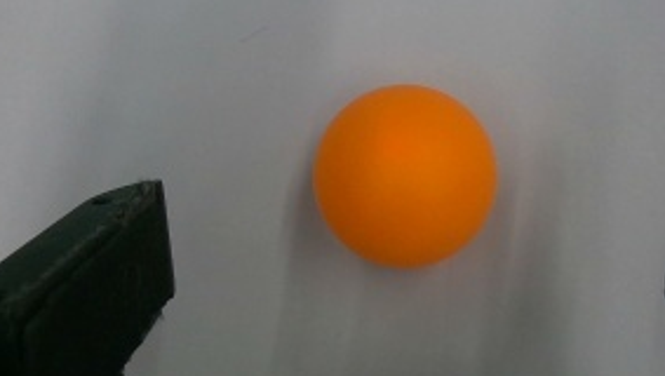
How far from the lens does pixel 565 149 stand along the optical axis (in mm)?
130

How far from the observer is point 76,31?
0.166 metres

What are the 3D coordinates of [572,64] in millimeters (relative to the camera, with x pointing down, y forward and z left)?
(-34, 132, -65)

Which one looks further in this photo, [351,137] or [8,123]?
[8,123]

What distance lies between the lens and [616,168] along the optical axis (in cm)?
12.7

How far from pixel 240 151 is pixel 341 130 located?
0.051 meters

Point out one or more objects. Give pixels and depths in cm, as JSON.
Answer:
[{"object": "orange ball", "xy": [405, 175], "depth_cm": 10.0}]

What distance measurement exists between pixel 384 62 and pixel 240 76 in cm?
4.3

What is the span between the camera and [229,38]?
155mm

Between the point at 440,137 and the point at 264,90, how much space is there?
0.067 meters

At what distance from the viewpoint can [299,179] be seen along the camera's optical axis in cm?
14.5

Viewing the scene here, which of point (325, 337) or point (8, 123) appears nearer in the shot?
point (325, 337)

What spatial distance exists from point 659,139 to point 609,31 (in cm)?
3.2

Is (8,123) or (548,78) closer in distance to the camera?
(548,78)

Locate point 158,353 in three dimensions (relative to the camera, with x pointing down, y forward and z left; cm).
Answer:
(4.6, 14.8, 4.8)

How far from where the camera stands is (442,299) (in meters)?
0.133

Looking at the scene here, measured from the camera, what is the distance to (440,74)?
14.0cm

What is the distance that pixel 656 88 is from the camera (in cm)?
12.7
